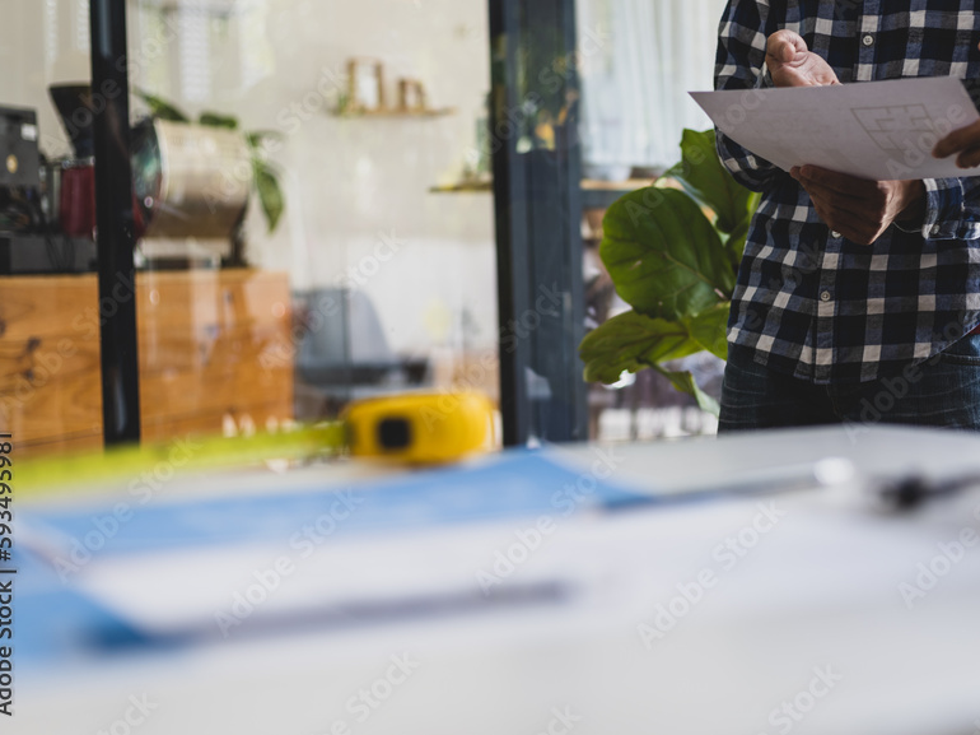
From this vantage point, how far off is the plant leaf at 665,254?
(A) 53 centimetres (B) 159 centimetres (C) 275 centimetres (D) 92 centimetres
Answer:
C
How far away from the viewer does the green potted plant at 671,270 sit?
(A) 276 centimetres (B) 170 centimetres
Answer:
A
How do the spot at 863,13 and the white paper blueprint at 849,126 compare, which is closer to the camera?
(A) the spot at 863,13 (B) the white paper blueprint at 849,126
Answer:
B
